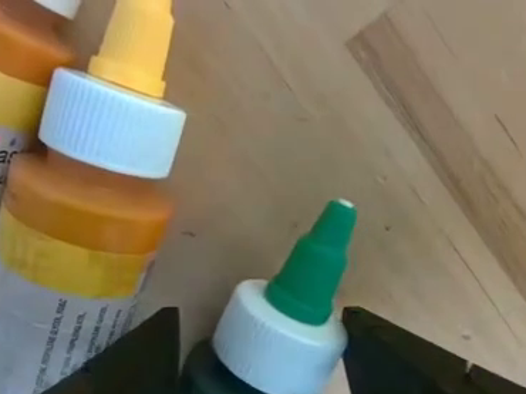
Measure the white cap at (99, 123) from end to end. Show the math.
True span ~ 2.6 cm
Edge pixels: (45, 105), (176, 148)
Span in the image = sqrt((176 - 45)**2 + (148 - 105)**2) = 138 px
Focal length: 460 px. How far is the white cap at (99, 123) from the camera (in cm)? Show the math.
Distance = focal length * true span / span in the image = 460 * 2.6 / 138 = 8.7 cm
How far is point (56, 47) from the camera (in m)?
0.090
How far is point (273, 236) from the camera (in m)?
0.115
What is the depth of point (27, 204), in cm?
8.7
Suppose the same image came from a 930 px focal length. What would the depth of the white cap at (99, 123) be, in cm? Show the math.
Distance = focal length * true span / span in the image = 930 * 2.6 / 138 = 17.5 cm
